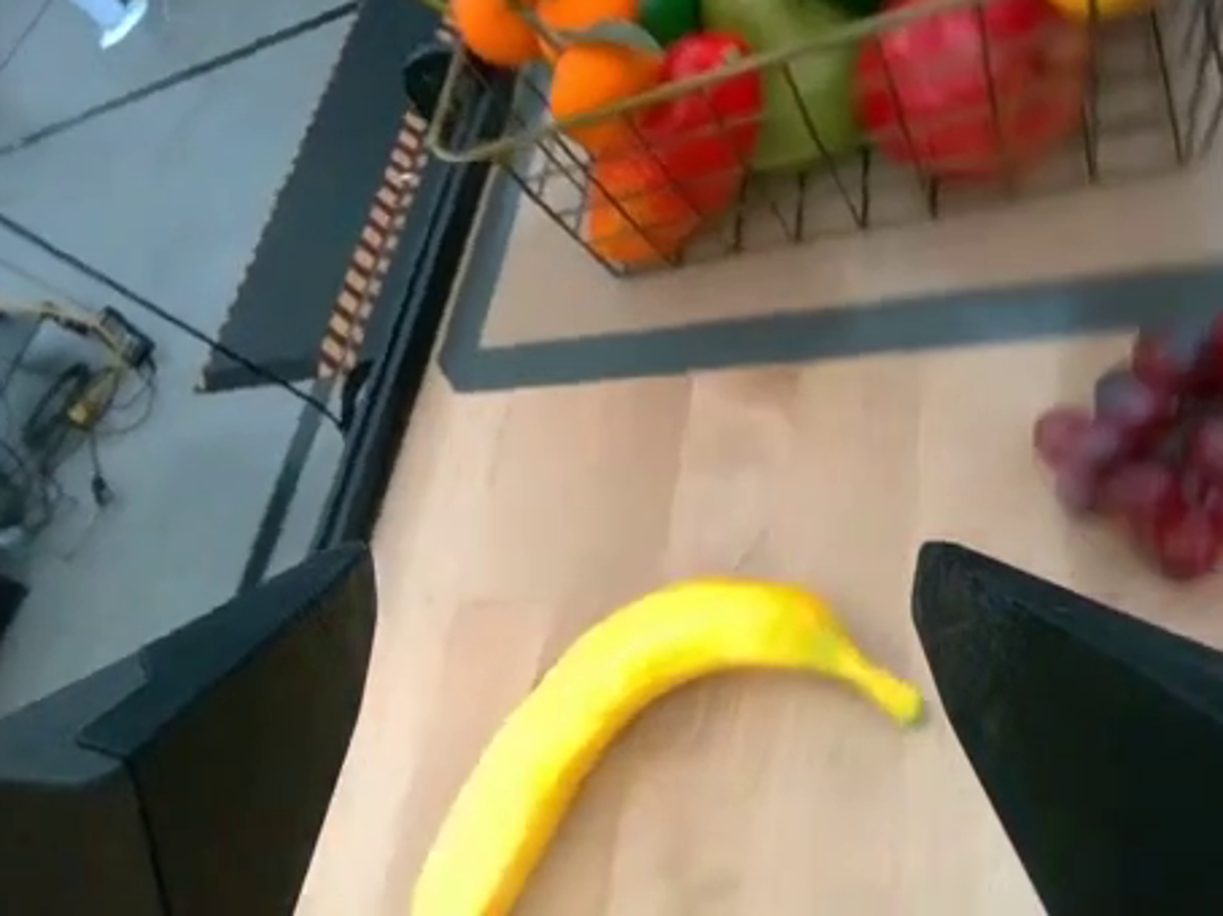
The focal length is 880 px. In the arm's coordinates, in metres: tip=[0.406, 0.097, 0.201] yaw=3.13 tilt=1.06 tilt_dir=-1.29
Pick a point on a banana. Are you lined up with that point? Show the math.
Banana: at (599, 682)
Where the gripper would land if it went straight down: (918, 868)
Offset right in the picture: about -0.086 m
Offset up in the picture: about 0.060 m
Picture right, in the arm's axes = (cos(yaw), sin(yaw)) = (cos(3.13), sin(3.13)) = (-1.000, 0.012)
Picture up, in the arm's axes = (-sin(yaw), cos(yaw)) = (-0.012, -1.000)
Move = offset right * picture right + offset up * picture up = -0.086 * (-1.000, 0.012) + 0.060 * (-0.012, -1.000) = (0.085, -0.061) m
Target = tip + move = (0.406, 0.097) + (0.085, -0.061) = (0.491, 0.036) m
Length of the move = sqrt(0.085^2 + (-0.061)^2) = 0.105 m
Lined up (within 0.02 m)? 0.105 >= 0.02, so no
